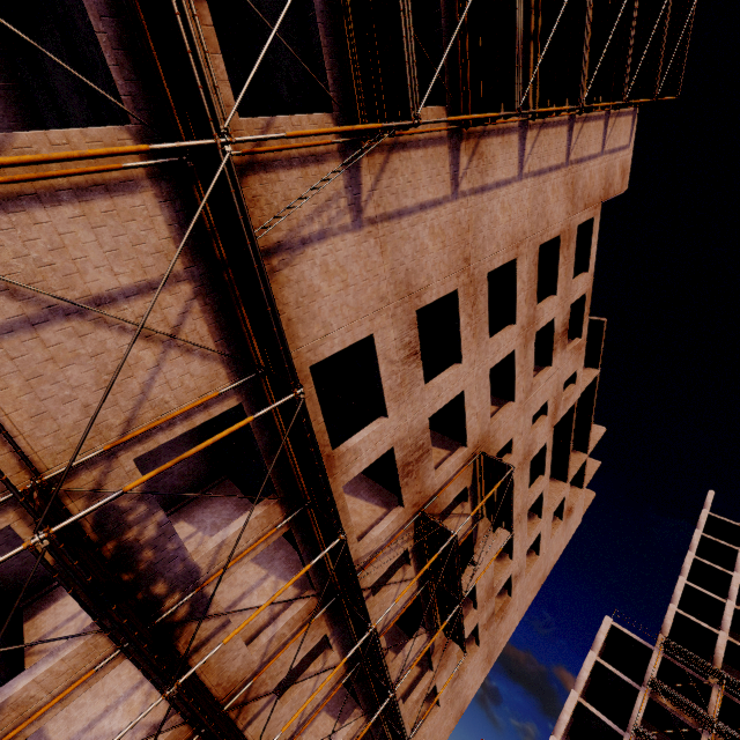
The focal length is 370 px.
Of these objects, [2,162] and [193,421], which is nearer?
[2,162]

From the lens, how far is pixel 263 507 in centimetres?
917

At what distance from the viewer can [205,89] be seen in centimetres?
484

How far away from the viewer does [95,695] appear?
10109 mm

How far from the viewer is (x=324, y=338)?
909 cm

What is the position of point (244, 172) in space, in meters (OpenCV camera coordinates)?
(-2.35, -3.69, 6.92)

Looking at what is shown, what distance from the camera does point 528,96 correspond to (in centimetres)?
1255

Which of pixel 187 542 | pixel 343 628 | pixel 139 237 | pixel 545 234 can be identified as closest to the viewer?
pixel 139 237

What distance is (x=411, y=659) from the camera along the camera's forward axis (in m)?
16.7

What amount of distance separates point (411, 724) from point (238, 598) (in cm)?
1658

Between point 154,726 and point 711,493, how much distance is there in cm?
6647

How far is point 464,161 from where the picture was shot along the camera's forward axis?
11078 millimetres

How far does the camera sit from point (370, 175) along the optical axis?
8875mm

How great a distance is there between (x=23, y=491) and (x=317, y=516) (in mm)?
5957

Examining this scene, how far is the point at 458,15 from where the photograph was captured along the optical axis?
9.56 meters

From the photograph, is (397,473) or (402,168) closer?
(402,168)

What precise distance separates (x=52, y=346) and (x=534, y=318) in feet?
55.7

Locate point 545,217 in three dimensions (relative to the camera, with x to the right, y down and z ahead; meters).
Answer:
(7.30, -6.33, 15.41)

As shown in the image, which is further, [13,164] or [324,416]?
[324,416]

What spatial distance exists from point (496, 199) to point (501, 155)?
4.38 ft

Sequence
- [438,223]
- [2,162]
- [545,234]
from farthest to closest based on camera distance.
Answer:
[545,234]
[438,223]
[2,162]

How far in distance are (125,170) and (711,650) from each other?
197 ft

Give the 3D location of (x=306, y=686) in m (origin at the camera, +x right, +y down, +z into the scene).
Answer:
(-2.03, 10.21, 11.95)
